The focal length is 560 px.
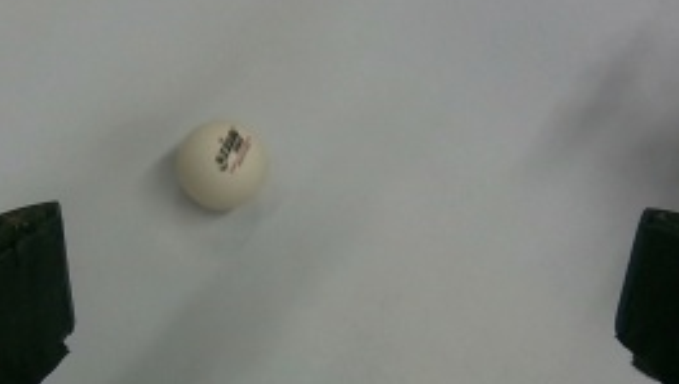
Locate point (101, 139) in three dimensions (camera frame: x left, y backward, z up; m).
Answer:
(0.113, -0.256, 0.025)

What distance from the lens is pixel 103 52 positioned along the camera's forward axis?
0.902 feet

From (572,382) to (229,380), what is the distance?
162 mm

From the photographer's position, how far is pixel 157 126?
0.875 feet

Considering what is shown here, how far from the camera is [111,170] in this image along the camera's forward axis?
0.825ft

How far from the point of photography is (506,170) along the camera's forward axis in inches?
12.29

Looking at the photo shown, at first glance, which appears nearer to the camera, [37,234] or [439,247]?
[37,234]

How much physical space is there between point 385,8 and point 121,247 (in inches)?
8.19

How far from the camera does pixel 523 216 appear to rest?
0.30m

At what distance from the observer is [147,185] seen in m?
0.25

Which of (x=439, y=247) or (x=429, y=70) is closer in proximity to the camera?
(x=439, y=247)

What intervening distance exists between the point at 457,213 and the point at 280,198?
92 mm

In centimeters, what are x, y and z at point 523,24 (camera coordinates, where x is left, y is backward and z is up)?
(-11.5, -36.3, 10.6)

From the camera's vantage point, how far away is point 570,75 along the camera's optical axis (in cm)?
35.5

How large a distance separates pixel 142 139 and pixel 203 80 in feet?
0.15

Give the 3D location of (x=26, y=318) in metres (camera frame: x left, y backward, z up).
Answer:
(0.043, -0.073, -0.018)

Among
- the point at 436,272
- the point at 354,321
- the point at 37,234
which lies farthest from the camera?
the point at 436,272

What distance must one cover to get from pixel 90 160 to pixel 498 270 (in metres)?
0.20

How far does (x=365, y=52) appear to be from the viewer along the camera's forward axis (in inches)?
12.62

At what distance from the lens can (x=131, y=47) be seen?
11.06 inches

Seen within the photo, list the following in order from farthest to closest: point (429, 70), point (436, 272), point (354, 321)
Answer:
point (429, 70)
point (436, 272)
point (354, 321)

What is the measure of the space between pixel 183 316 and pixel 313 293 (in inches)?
2.34

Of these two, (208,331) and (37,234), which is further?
(208,331)
